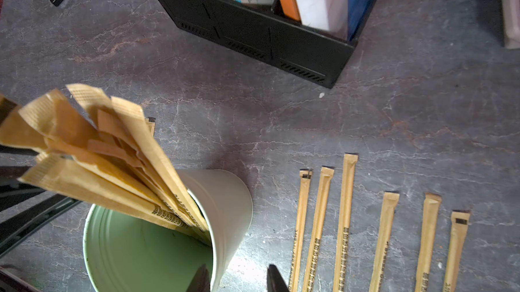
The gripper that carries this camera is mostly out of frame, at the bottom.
The gripper-frame move from the fingertips to the black file holder at x=301, y=50 is 7cm to the right, 10cm up and 18cm forward.
Measured along the approach axis, the fingertips are short of the mint-green cup at x=143, y=260 by 7cm.
Lining my fingers up with the mint-green cup at x=143, y=260 takes a sideways move of 9cm to the left.
